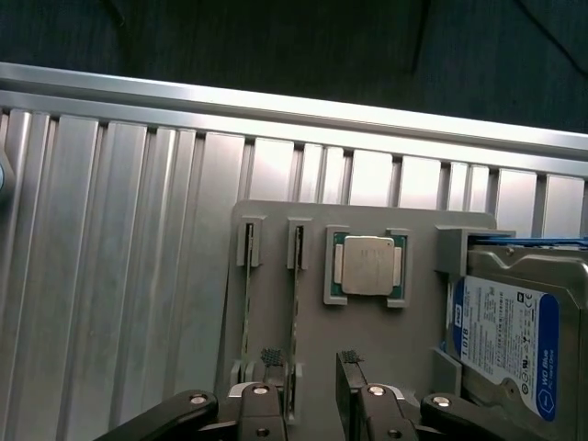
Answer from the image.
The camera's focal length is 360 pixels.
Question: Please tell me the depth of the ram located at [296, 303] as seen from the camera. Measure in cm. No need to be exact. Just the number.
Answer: 27

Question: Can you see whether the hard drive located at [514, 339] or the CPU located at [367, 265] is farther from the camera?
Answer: CPU

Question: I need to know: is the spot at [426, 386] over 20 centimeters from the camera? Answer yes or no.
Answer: yes

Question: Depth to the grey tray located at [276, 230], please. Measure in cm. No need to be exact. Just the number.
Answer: 28

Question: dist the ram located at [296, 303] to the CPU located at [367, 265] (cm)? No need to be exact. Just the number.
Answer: 6

